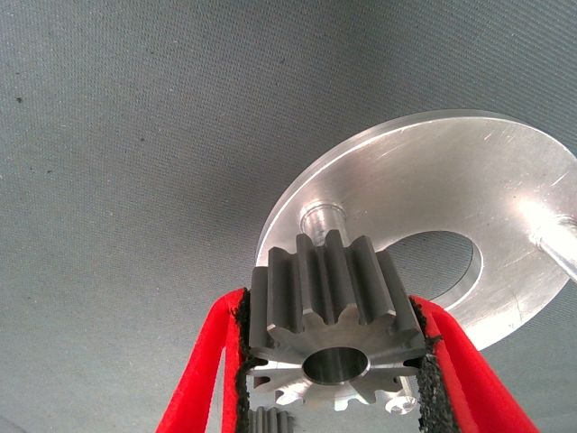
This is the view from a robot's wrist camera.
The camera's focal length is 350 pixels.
grip width for the small silvery toothed gear @ column 337, row 336	3.6cm
measured depth of the disc @ column 478, row 175	11.7cm
